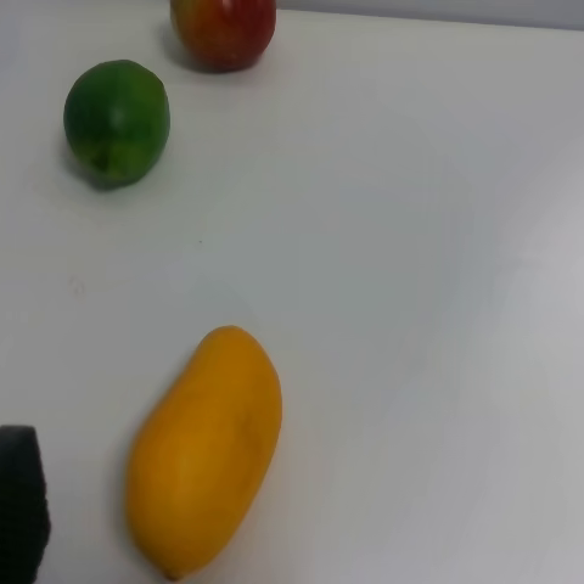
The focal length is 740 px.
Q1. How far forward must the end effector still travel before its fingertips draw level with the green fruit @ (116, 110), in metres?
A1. 0.360 m

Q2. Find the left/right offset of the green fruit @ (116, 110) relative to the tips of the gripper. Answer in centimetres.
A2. 12.7 cm left

